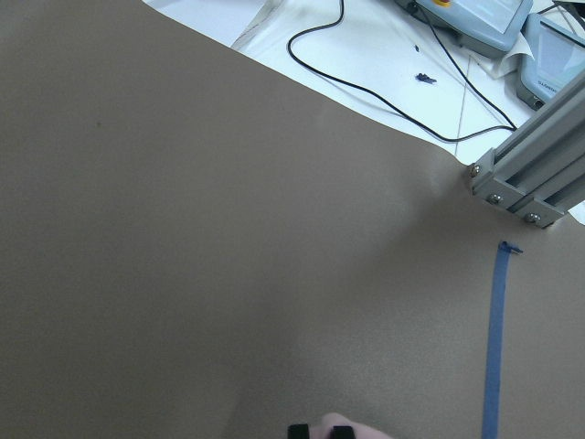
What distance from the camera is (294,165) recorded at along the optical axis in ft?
0.942

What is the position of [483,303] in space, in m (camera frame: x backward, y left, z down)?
(-0.278, -0.124, 0.053)

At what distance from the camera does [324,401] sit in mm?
216

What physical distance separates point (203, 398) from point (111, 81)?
0.204 metres

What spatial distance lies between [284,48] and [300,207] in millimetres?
312

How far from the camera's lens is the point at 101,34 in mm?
292

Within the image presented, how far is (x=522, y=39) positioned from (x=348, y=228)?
0.571 metres

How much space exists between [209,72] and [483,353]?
26.2 centimetres

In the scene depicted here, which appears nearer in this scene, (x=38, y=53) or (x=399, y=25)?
(x=38, y=53)

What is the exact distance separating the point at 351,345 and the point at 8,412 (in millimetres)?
163

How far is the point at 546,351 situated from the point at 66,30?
0.381 metres

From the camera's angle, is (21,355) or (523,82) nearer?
(21,355)

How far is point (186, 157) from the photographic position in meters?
0.264

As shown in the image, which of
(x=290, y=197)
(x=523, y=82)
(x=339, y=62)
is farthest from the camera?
(x=523, y=82)

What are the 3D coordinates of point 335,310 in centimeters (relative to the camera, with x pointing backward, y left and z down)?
(-24.3, -2.4, 5.1)

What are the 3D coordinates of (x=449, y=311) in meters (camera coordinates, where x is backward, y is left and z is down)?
(-0.267, -0.098, 0.056)

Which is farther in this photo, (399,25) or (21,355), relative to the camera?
(399,25)

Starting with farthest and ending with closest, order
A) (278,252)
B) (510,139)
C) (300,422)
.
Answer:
(510,139) > (278,252) > (300,422)

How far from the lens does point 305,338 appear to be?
0.230 meters

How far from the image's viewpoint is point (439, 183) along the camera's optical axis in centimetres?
32.1

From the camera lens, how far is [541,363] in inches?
10.56

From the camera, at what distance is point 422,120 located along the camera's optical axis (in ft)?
1.717

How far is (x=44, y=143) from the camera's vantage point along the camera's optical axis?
0.786ft
